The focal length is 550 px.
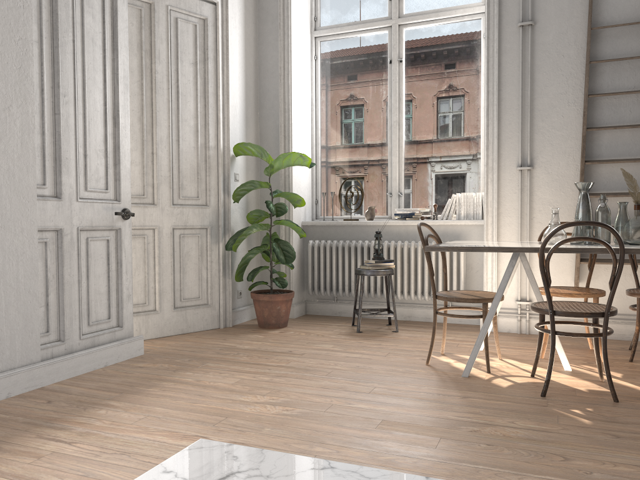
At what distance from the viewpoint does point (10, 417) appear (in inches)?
103

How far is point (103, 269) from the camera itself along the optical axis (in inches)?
143

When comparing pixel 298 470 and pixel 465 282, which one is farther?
pixel 465 282

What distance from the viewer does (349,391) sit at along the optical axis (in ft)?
9.87

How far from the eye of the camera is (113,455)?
2.19 metres

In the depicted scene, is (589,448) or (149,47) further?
(149,47)

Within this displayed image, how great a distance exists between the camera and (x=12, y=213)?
297 centimetres

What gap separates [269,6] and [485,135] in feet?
8.02

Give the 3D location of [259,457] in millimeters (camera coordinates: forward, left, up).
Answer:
(1222, 134, -468)

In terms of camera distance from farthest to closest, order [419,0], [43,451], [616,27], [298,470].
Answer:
[419,0], [616,27], [43,451], [298,470]

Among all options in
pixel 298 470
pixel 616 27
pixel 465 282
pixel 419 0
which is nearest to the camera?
pixel 298 470

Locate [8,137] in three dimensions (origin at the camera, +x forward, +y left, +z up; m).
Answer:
(2.95, 1.66, 0.57)

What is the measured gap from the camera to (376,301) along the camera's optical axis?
5346mm

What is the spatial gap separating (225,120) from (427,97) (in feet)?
6.38

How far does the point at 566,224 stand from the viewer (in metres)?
2.76

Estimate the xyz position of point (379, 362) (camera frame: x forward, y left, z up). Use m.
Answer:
(3.65, -0.39, -0.77)

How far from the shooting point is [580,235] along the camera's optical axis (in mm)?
3385

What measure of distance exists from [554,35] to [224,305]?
3.53 metres

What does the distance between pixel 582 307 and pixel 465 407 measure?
910 millimetres

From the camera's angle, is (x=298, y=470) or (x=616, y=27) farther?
(x=616, y=27)

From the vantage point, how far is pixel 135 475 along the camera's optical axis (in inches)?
79.2

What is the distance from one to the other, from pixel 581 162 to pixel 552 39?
103cm

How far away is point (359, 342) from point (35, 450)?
2.48 meters
